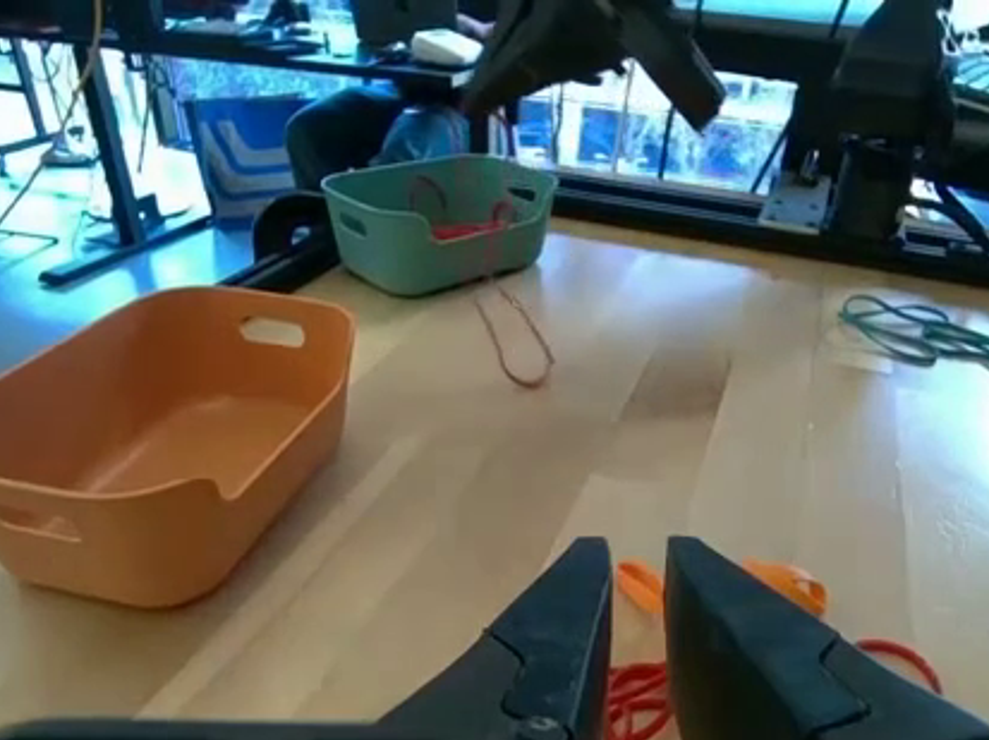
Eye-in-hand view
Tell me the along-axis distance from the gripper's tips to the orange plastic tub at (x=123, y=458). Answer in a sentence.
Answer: Counting only the direction the gripper points, the orange plastic tub at (x=123, y=458) is ahead of the jaw tips by 21.4 centimetres.
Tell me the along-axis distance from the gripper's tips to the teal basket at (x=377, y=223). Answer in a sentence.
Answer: Counting only the direction the gripper points, the teal basket at (x=377, y=223) is ahead of the jaw tips by 40.4 centimetres.
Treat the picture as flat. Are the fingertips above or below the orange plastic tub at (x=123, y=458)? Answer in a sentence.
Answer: In the picture, the fingertips are below the orange plastic tub at (x=123, y=458).
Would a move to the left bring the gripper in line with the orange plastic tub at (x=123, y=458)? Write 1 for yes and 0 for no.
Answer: 1
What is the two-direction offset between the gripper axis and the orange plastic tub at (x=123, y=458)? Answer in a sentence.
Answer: It's 19.9 centimetres left and 6.7 centimetres down in the gripper's frame.
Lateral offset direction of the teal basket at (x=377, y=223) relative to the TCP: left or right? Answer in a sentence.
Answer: To bring the tool in line with the teal basket at (x=377, y=223), nudge it left.
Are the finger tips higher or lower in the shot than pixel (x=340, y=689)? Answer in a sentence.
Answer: The finger tips are higher in the shot.
